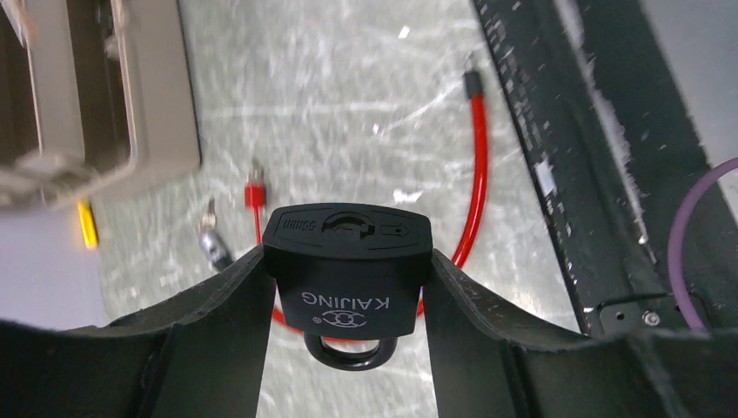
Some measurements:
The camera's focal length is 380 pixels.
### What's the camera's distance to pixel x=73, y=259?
about 63.0 cm

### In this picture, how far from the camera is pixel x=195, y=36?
about 55.1 cm

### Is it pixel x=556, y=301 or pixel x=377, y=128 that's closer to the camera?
pixel x=556, y=301

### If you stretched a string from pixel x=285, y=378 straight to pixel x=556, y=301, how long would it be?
about 32.7 cm

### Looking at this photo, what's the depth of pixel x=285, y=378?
about 46.6 cm

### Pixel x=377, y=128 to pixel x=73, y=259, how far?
about 57.9 cm

